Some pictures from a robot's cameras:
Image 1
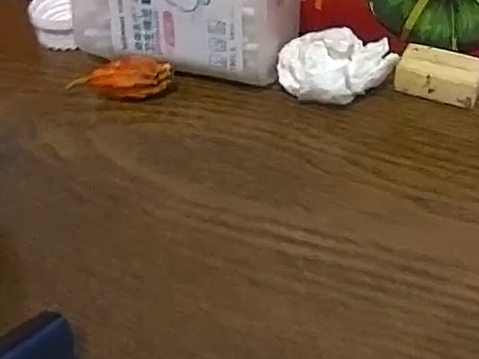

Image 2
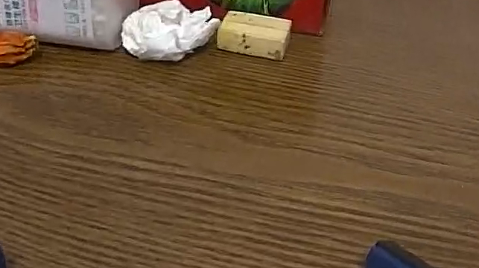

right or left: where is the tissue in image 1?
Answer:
Right.
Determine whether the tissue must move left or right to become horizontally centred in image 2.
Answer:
Right.
